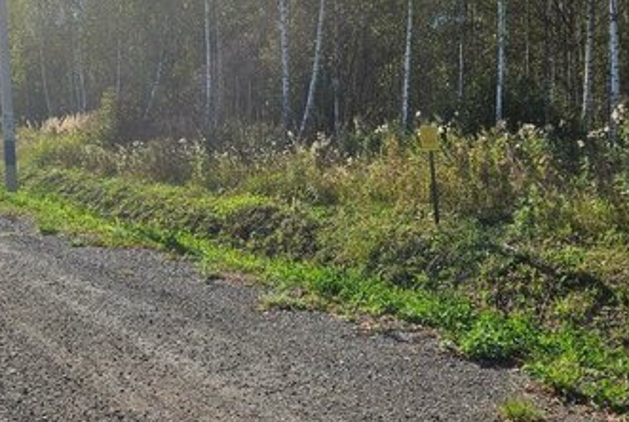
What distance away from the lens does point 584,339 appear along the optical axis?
572cm

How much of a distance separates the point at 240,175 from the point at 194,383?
8.18 metres

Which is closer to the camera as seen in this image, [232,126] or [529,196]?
[529,196]

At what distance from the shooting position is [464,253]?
24.2ft

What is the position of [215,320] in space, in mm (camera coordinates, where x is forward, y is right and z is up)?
(6135, -822, -908)

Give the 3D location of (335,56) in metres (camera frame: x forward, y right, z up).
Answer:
(27.69, 0.78, 5.80)

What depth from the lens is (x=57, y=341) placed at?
5.50m

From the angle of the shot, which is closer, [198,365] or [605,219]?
[198,365]

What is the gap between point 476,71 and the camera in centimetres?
2818

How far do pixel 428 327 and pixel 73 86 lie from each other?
106 feet

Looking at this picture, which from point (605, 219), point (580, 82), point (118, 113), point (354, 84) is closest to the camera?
point (605, 219)

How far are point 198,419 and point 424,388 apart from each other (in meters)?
1.44

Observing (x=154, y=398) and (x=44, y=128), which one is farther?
(x=44, y=128)

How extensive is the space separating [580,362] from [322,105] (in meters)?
26.5

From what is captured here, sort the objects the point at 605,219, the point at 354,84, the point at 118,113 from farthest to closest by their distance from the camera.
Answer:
the point at 354,84, the point at 118,113, the point at 605,219

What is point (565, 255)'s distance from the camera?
22.5ft

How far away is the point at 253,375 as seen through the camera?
15.8 ft

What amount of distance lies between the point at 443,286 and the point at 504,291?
626 mm

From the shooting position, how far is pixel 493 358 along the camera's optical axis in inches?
206

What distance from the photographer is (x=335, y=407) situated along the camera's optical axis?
4305 mm

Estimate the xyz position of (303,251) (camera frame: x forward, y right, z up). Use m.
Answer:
(8.87, -0.14, -0.49)

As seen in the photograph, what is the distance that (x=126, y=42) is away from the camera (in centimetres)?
2932

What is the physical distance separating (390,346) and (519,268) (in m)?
1.96
